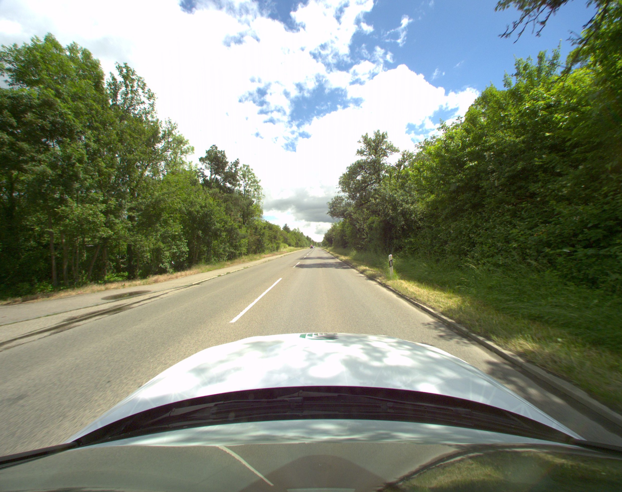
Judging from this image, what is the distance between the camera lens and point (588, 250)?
4.95 meters

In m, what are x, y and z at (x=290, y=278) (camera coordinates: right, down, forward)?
(-1.19, 1.59, 11.17)

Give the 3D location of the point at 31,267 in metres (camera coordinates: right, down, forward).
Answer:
(-15.38, 1.19, 12.62)

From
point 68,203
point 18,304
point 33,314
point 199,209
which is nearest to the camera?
point 33,314

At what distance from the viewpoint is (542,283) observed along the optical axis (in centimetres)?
543

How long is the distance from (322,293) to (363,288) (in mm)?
1641

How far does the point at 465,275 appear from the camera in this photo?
766 centimetres

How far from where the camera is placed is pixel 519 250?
23.0 feet

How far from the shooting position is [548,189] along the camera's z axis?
23.5ft

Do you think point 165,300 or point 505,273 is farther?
point 165,300

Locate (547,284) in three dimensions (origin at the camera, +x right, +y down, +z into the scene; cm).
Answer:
(542, 92, 542)

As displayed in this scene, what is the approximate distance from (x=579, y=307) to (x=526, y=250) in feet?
9.07

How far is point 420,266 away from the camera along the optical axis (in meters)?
10.9

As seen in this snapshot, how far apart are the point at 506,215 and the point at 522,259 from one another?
1.85 meters

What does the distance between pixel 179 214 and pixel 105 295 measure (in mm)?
11492

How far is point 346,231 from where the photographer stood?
142 feet

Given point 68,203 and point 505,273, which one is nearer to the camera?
point 505,273

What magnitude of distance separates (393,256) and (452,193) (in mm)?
6322

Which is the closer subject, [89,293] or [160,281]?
[89,293]

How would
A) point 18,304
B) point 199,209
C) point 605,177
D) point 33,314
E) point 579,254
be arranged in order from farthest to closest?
point 199,209
point 18,304
point 33,314
point 605,177
point 579,254

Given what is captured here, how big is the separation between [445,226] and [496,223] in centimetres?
236

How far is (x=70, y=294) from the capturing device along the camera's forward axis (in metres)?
9.72

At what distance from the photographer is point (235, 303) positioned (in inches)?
252
